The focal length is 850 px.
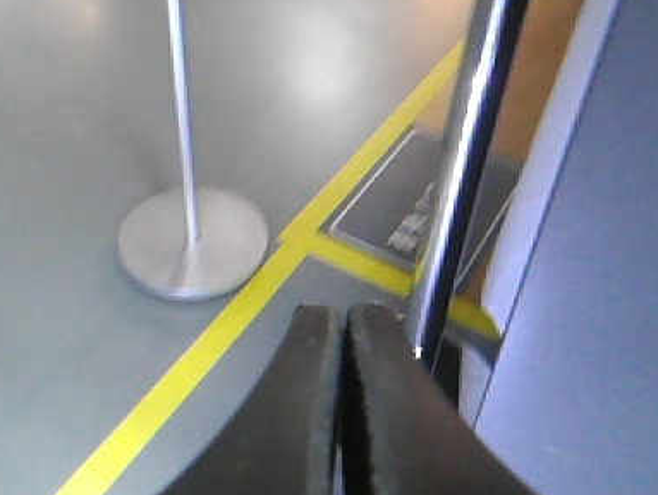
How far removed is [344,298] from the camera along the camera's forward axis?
1510mm

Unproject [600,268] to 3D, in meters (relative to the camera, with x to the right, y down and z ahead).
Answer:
(0.176, 0.014, 0.564)

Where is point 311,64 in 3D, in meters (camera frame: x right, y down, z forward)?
(-0.046, -0.451, 2.082)

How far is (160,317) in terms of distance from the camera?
1.449 m

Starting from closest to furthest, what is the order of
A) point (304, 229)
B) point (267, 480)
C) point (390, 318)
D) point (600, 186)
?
point (267, 480), point (390, 318), point (600, 186), point (304, 229)

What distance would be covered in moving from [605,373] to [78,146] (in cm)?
139.9

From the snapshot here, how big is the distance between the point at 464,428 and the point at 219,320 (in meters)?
1.380

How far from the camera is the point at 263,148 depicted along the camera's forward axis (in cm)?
181.7

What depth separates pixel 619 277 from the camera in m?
0.562

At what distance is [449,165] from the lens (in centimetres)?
104.2

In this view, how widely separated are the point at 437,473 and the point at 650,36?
0.432 meters

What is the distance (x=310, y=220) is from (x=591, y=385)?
1.056 m

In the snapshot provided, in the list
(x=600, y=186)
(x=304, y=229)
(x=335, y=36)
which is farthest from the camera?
(x=335, y=36)

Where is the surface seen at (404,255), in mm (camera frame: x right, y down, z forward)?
(138, 14, 1598)

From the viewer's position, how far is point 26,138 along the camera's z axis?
1.791 meters

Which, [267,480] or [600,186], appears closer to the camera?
[267,480]

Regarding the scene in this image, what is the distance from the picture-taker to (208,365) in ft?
4.540

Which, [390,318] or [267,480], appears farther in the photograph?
[390,318]

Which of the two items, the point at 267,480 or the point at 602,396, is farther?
the point at 602,396

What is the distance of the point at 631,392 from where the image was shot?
2.019 feet

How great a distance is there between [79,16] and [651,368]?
1935 millimetres

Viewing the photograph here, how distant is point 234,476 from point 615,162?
0.473 metres

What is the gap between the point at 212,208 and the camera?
1.602 metres
